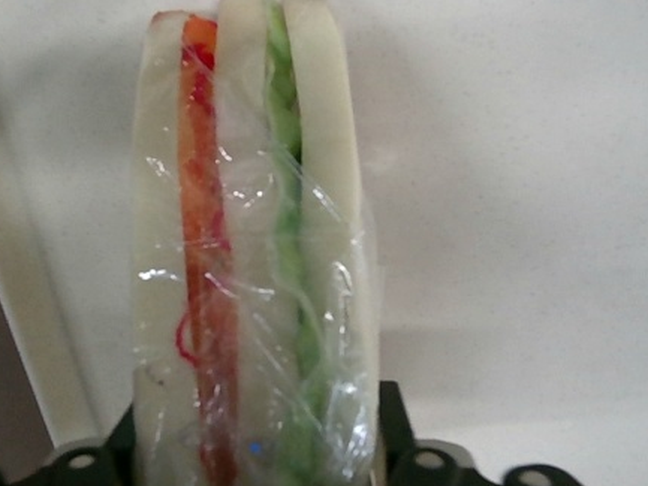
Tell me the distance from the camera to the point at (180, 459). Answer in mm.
That's 113 mm.
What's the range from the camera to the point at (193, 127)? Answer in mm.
123 mm from the camera.
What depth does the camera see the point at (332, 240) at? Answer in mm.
It's about 118 mm away.
